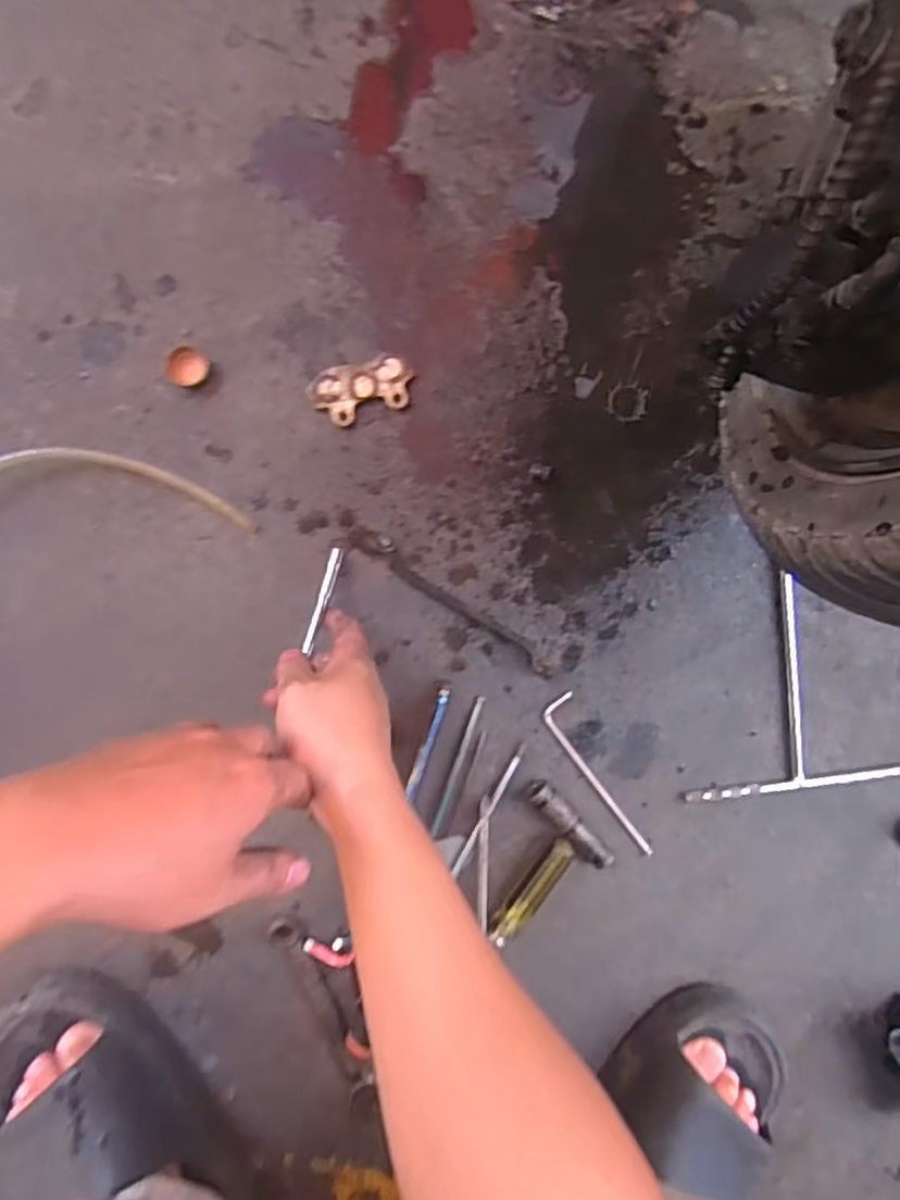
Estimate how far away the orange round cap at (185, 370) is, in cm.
50.9
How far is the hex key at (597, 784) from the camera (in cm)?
55.7
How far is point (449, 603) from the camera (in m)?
0.53
